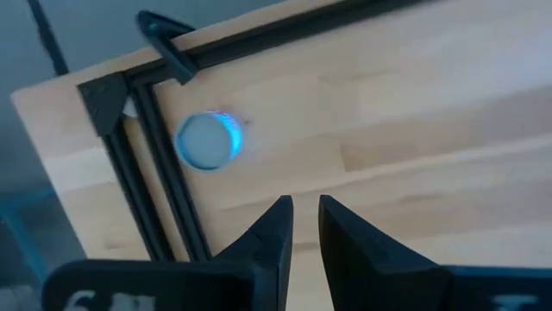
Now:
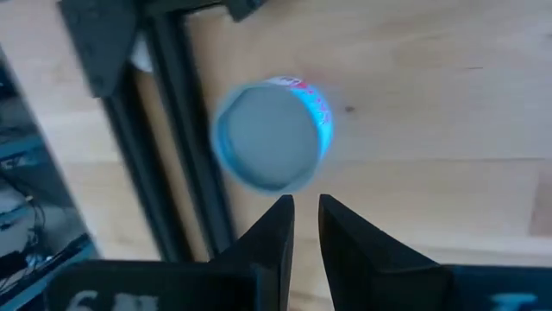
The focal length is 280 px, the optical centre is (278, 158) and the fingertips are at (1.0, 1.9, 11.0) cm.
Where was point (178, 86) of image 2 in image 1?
[152, 123]
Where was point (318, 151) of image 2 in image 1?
[231, 146]
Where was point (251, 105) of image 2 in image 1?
[195, 125]
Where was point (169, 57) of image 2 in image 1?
[146, 107]
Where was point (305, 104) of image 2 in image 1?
[221, 120]
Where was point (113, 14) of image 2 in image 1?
[113, 88]
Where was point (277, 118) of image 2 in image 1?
[209, 130]
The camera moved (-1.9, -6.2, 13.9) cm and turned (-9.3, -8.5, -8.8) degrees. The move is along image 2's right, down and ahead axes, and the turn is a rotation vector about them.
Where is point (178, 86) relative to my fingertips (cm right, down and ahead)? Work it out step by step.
Same point in image 1: (152, 123)
Lens distortion: small
With the camera's turn undone = (152, 123) rotated by (9.3, 8.5, 8.8) degrees = (205, 63)
Disparity in x = 205 - 178 = 27 px
Pixels from centre = 205 - 278 = -73 px
Depth = (focal length * move right - pixels from centre * move ahead) / disparity = (280 * (-1.9) - (-73) * 13.9) / 27 = (-532 - (-1014.7)) / 27 = 482.7 / 27 = 17.9 cm
Right of the camera = (x - centre x) * depth / focal length = (178 - 278) * 17.9 / 280 = -6.4 cm
Down from the camera = (y - centre y) * depth / focal length = (86 - 158) * 17.9 / 280 = -4.6 cm
Offset = (right, down, depth) - fingertips = (-6.4, -4.6, 17.9) - (1.0, 1.9, 11.0) = (-7.4, -6.5, 6.9) cm
Between the fingers? no
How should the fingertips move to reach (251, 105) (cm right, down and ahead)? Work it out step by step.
Same point in image 1: (195, 125)
Lens distortion: small
With the camera's turn undone = (195, 125) rotated by (9.3, 8.5, 8.8) degrees = (246, 70)
Disparity in y = 70 - 105 = -35 px
Pixels from centre = 70 - 158 = -88 px
Depth = (focal length * move down - pixels from centre * move ahead) / disparity = (280 * (-6.2) - (-88) * 13.9) / (-35) = (-1736 - (-1223.2)) / (-35) = -512.8 / (-35) = 14.7 cm
Right of the camera = (x - centre x) * depth / focal length = (251 - 278) * 14.7 / 280 = -1.4 cm
Down from the camera = (y - centre y) * depth / focal length = (105 - 158) * 14.7 / 280 = -2.8 cm
Offset = (right, down, depth) - fingertips = (-1.4, -2.8, 14.7) - (1.0, 1.9, 11.0) = (-2.4, -4.7, 3.7) cm
Between the fingers? no
